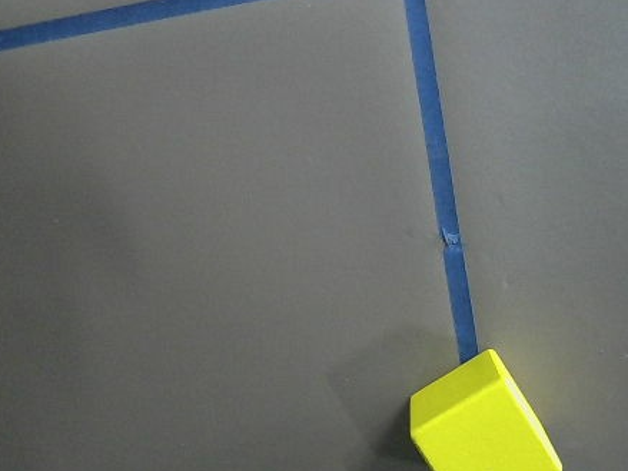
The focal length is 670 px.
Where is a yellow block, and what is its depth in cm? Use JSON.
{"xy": [478, 434], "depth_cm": 28.4}
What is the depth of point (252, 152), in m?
0.325
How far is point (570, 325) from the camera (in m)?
0.325
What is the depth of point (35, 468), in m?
0.351
